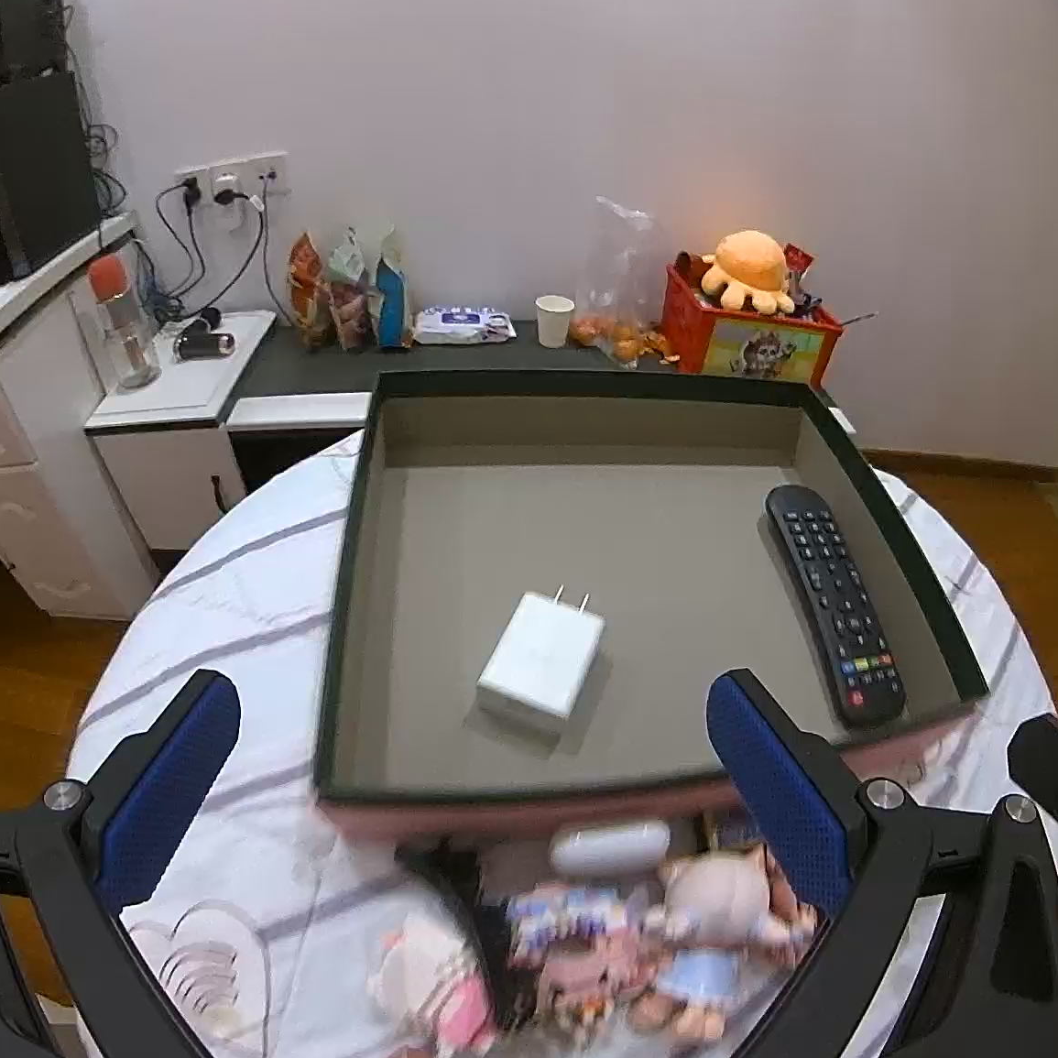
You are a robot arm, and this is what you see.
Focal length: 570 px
Seen from the camera, is the motion right or left when the hand shifts sideways from where the black remote near x=834, y=605 is to where the white charger near x=542, y=667 is? Answer: left
If a card slides sideways across the lens and the white charger near x=542, y=667 is still visible after the orange plush near x=749, y=266 is hidden, which side did the card come from, right or left? Answer: right
